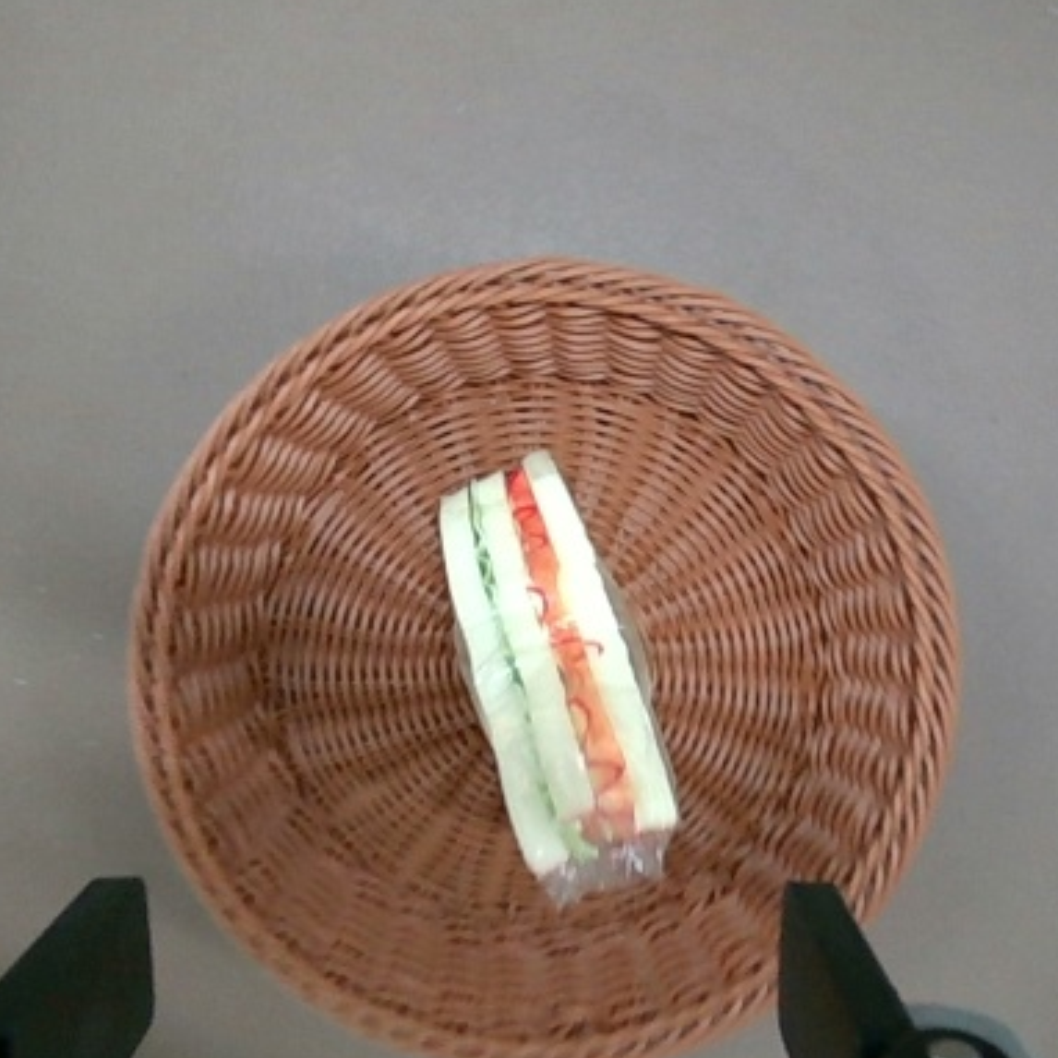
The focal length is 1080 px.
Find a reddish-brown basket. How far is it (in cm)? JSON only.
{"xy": [319, 774], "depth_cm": 42.4}
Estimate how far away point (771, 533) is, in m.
0.418
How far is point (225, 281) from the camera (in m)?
0.416
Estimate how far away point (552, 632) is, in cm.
34.2
